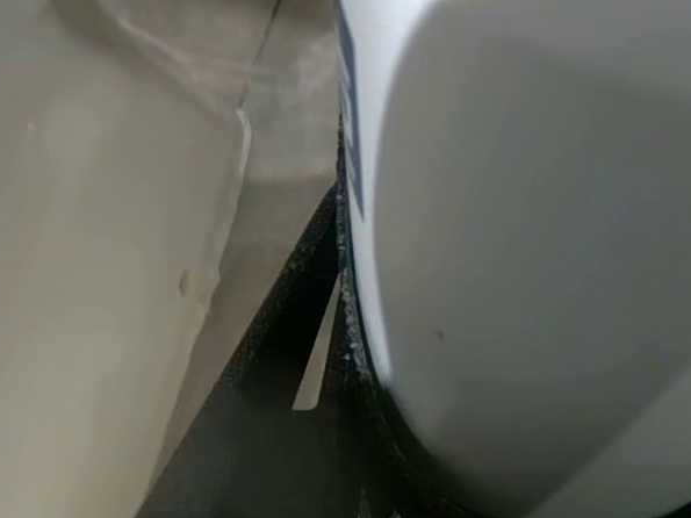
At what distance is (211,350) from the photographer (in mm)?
482

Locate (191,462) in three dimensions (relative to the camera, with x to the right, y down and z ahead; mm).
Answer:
(-14, 19, 74)

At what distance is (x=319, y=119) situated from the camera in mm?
533

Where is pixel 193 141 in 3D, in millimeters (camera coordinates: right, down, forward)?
(-90, -72, 465)

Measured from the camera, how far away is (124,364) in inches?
16.39

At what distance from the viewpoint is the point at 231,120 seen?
0.52 metres

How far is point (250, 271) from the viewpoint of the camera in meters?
0.50

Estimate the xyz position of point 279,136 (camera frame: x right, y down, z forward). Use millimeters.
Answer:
(-45, -87, 532)

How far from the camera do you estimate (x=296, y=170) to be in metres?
0.52

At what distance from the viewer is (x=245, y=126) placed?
536mm

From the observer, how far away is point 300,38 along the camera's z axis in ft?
1.82

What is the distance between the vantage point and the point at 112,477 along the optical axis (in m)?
0.41

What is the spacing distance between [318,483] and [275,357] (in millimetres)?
19
